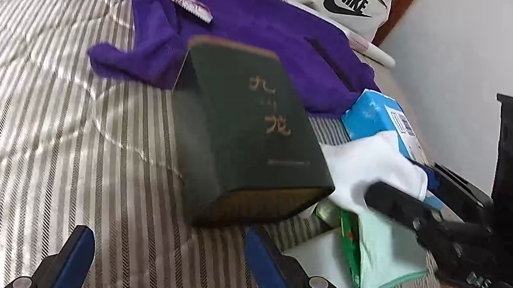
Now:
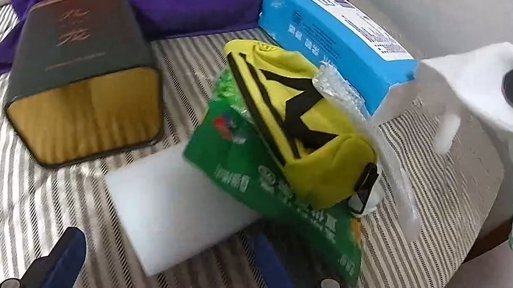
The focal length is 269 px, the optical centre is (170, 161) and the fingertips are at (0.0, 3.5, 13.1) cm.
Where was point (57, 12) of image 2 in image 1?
[241, 72]
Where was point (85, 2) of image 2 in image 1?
[263, 70]
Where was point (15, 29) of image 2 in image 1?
[155, 41]
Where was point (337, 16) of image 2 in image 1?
[407, 146]
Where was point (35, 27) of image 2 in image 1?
[214, 76]
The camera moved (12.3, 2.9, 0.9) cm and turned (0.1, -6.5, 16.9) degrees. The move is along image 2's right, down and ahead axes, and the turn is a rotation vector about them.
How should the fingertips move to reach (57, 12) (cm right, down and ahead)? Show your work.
In image 1: (241, 72)
Lens distortion: too large to triangulate
Estimated depth ≈ 15.2 cm
Right of the camera ≈ -7.7 cm
Down from the camera ≈ -10.2 cm
Offset = (right, down, depth) - fingertips = (-7.7, -10.2, 15.2) - (0.0, 3.5, 13.1) = (-7.7, -13.7, 2.1) cm
If I closed now, would that point be between the fingertips? no
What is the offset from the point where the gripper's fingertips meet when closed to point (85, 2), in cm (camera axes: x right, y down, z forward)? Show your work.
In image 1: (263, 70)
Lens distortion: too large to triangulate
Estimated depth ≈ 15.7 cm
Right of the camera ≈ -5.9 cm
Down from the camera ≈ -11.0 cm
Offset = (right, down, depth) - fingertips = (-5.9, -11.0, 15.7) - (0.0, 3.5, 13.1) = (-5.9, -14.5, 2.6) cm
If I closed now, would that point be between the fingertips? no
